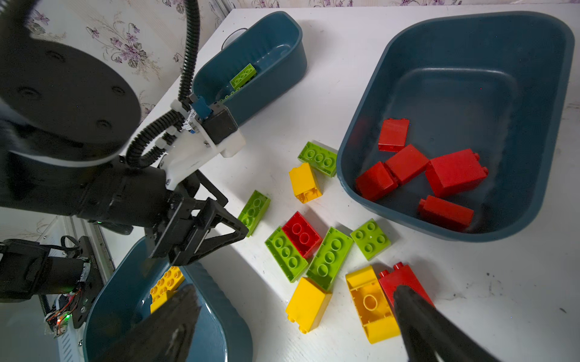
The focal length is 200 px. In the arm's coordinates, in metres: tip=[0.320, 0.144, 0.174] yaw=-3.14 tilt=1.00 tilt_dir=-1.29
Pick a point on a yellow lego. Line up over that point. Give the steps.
Yellow lego: at (373, 309)
Going straight down, the gripper lands at: (348, 291)
Gap right in the picture ≈ 0.025 m
Gap up in the picture ≈ -0.015 m
Picture right, in the arm's axes = (cos(yaw), sin(yaw)) = (cos(-3.14), sin(-3.14)) = (-1.000, -0.002)
Picture up, in the arm's axes = (-sin(yaw), cos(yaw)) = (0.002, -1.000)
Move = gap right · picture right + gap up · picture up = 0.025 · (-1.000, -0.002) + (-0.015) · (0.002, -1.000) = (-0.025, 0.015) m
Target = tip + move = (0.320, 0.144) + (-0.025, 0.015) = (0.295, 0.159) m
Distance to move = √((-0.025)² + 0.015²) = 0.029 m
Lined up before moving (within 0.02 m)? 0.029 ≥ 0.02, so no
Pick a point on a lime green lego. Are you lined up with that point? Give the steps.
Lime green lego: at (371, 240)
Going straight down, the gripper lands at: (348, 291)
Gap right in the picture ≈ 0.034 m
Gap up in the picture ≈ 0.048 m
Picture right, in the arm's axes = (cos(yaw), sin(yaw)) = (cos(-3.14), sin(-3.14)) = (-1.000, -0.002)
Picture up, in the arm's axes = (-sin(yaw), cos(yaw)) = (0.002, -1.000)
Move = gap right · picture right + gap up · picture up = 0.034 · (-1.000, -0.002) + 0.048 · (0.002, -1.000) = (-0.034, -0.048) m
Target = tip + move = (0.320, 0.144) + (-0.034, -0.048) = (0.286, 0.096) m
Distance to move = √((-0.034)² + (-0.048)²) = 0.059 m
Lined up (within 0.02 m)? 0.059 ≥ 0.02, so no
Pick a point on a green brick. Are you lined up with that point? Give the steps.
Green brick: at (337, 243)
Going straight down, the gripper lands at: (348, 291)
Gap right in the picture ≈ -0.006 m
Gap up in the picture ≈ 0.050 m
Picture right, in the arm's axes = (cos(yaw), sin(yaw)) = (cos(-3.14), sin(-3.14)) = (-1.000, -0.002)
Picture up, in the arm's axes = (-sin(yaw), cos(yaw)) = (0.002, -1.000)
Move = gap right · picture right + gap up · picture up = -0.006 · (-1.000, -0.002) + 0.050 · (0.002, -1.000) = (0.006, -0.050) m
Target = tip + move = (0.320, 0.144) + (0.006, -0.050) = (0.326, 0.094) m
Distance to move = √(0.006² + (-0.050)²) = 0.050 m
Lined up (within 0.02 m)? 0.050 ≥ 0.02, so no
